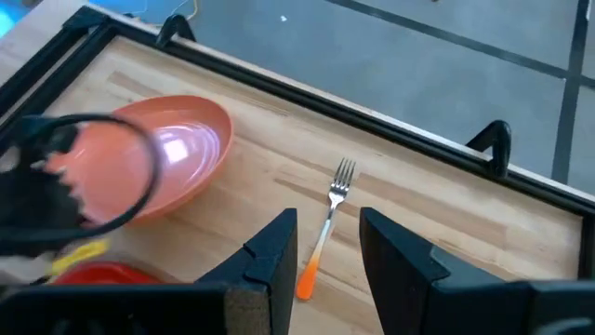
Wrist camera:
How far forward along the tool axis does the orange-handled fork sit relative to the gripper's fingertips, in metres? -> 0.29m ahead.
